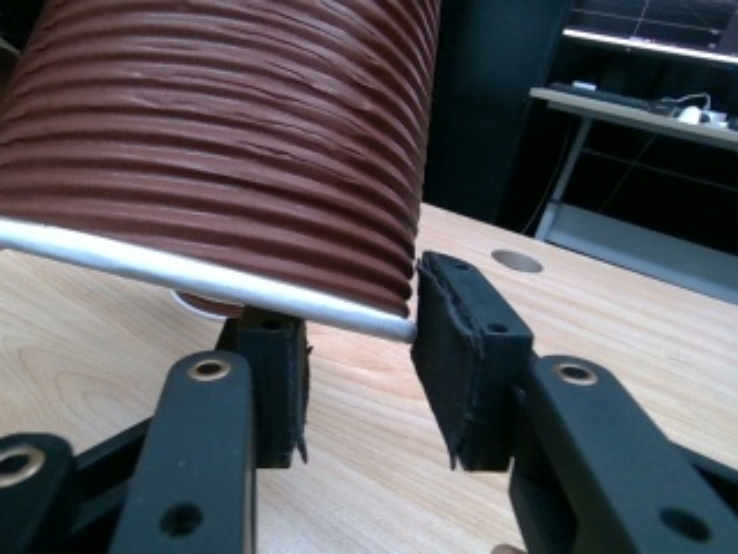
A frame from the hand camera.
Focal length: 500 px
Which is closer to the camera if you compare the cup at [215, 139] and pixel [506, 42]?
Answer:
the cup at [215, 139]
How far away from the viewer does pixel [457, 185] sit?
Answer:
1767 mm
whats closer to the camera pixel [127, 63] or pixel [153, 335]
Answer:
pixel [127, 63]
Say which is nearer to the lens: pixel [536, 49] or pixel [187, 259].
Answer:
pixel [187, 259]
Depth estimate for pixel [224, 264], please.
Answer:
66 mm
